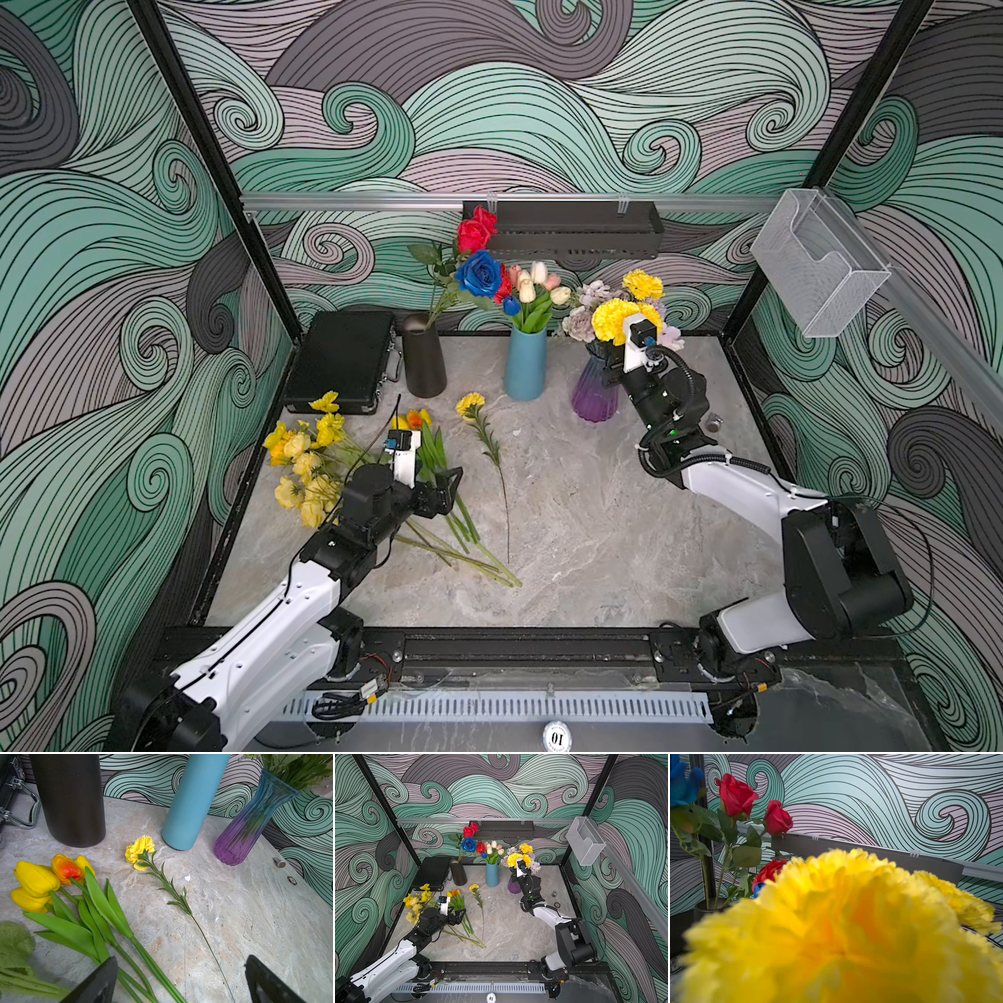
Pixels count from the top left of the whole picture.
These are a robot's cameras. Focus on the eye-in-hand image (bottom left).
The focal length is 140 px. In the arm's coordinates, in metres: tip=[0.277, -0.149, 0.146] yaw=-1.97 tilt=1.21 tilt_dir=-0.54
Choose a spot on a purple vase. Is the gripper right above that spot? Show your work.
Purple vase: at (238, 840)
Going straight down, the gripper lands at: (147, 986)
Gap right in the image ~ 0.196 m
Gap up in the image ~ 0.316 m
Image right, in the arm's axes = (cos(yaw), sin(yaw)) = (cos(-1.97), sin(-1.97)) = (-0.389, -0.921)
Image up, in the arm's axes = (-sin(yaw), cos(yaw)) = (0.921, -0.389)
Move = gap right * image right + gap up * image up = 0.196 * (-0.389, -0.921) + 0.316 * (0.921, -0.389) = (0.215, -0.303) m
Goal = tip + move = (0.277, -0.149) + (0.215, -0.303) = (0.492, -0.452) m
Length of the move = sqrt(0.215**2 + (-0.303)**2) = 0.372 m
Lined up (within 0.02 m)? 0.372 >= 0.02, so no
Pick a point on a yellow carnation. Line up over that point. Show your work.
Yellow carnation: at (139, 849)
Going straight down, the gripper lands at: (147, 986)
Gap right in the image ~ -0.055 m
Gap up in the image ~ 0.216 m
Image right, in the arm's axes = (cos(yaw), sin(yaw)) = (cos(-1.97), sin(-1.97)) = (-0.389, -0.921)
Image up, in the arm's axes = (-sin(yaw), cos(yaw)) = (0.921, -0.389)
Move = gap right * image right + gap up * image up = -0.055 * (-0.389, -0.921) + 0.216 * (0.921, -0.389) = (0.220, -0.033) m
Goal = tip + move = (0.277, -0.149) + (0.220, -0.033) = (0.497, -0.182) m
Length of the move = sqrt(0.220**2 + (-0.033)**2) = 0.222 m
Lined up before moving (within 0.02 m)? 0.222 >= 0.02, so no
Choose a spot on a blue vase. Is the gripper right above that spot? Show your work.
Blue vase: at (192, 801)
Going straight down, the gripper lands at: (147, 986)
Gap right in the image ~ 0.030 m
Gap up in the image ~ 0.300 m
Image right, in the arm's axes = (cos(yaw), sin(yaw)) = (cos(-1.97), sin(-1.97)) = (-0.389, -0.921)
Image up, in the arm's axes = (-sin(yaw), cos(yaw)) = (0.921, -0.389)
Move = gap right * image right + gap up * image up = 0.030 * (-0.389, -0.921) + 0.300 * (0.921, -0.389) = (0.265, -0.144) m
Goal = tip + move = (0.277, -0.149) + (0.265, -0.144) = (0.542, -0.293) m
Length of the move = sqrt(0.265**2 + (-0.144)**2) = 0.302 m
Lined up (within 0.02 m)? 0.302 >= 0.02, so no
